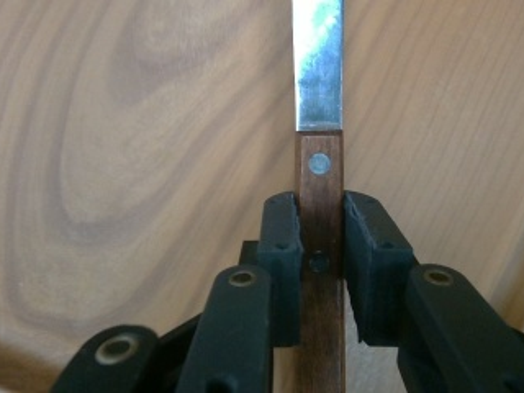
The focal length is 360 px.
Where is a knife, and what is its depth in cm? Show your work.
Pixel: (321, 264)
Endpoints: (297, 195), (343, 195)
Span in pixels = 343 - 297 = 46 px
Real span: about 1.2 cm
Distance = focal length * real span / span in pixels = 360 * 1.2 / 46 = 9.4 cm
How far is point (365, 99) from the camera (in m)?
0.120
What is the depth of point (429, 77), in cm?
12.2
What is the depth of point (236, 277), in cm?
6.7
